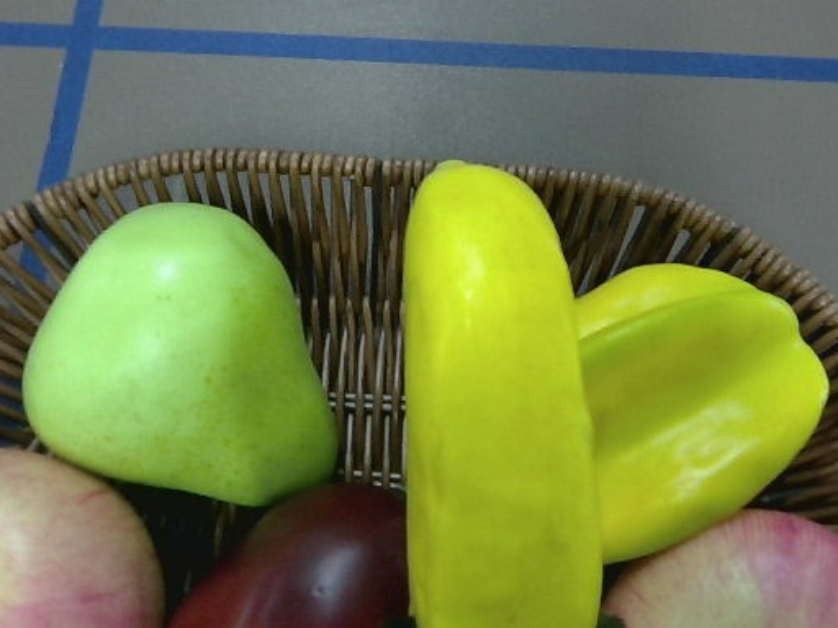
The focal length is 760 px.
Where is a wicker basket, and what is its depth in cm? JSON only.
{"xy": [305, 187], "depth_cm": 23.2}
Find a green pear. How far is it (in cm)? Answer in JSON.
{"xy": [174, 349], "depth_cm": 17.6}
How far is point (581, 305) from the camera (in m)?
0.187
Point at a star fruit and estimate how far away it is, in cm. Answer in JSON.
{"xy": [698, 396], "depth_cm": 17.2}
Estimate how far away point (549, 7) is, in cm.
29.2
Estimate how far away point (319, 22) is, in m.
0.289
